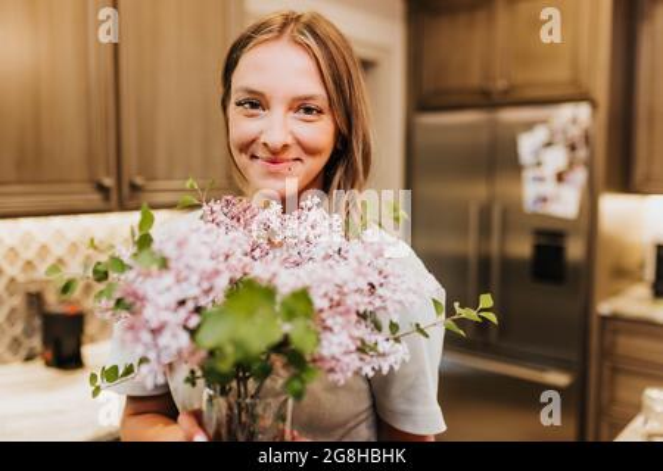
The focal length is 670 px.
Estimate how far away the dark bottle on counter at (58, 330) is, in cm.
206.2
